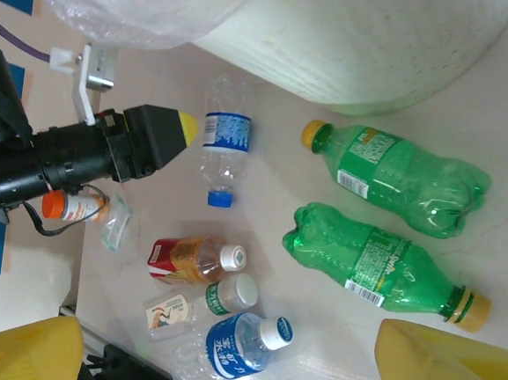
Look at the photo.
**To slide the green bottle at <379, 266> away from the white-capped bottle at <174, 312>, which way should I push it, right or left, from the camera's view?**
Right

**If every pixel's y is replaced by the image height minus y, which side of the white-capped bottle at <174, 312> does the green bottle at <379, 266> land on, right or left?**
Right

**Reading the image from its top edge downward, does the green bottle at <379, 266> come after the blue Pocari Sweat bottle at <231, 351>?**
No

